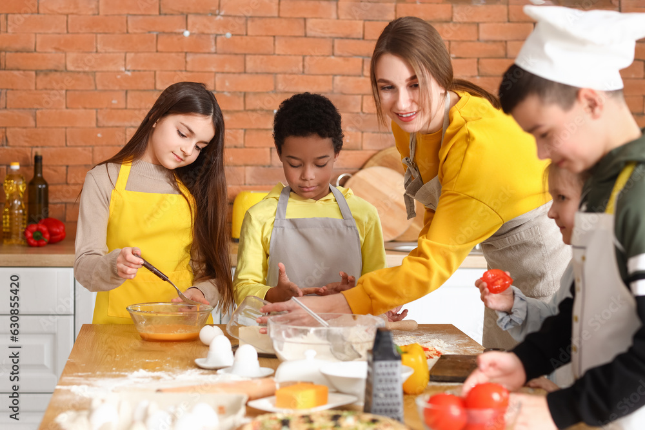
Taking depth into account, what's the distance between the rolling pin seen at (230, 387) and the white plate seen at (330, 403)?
Somewhere around 0.21 m.
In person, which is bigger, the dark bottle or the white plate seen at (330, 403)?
The dark bottle, in real size.
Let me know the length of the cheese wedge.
0.10 m.
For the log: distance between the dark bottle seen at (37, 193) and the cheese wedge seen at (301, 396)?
Somewhere around 2.70 m.
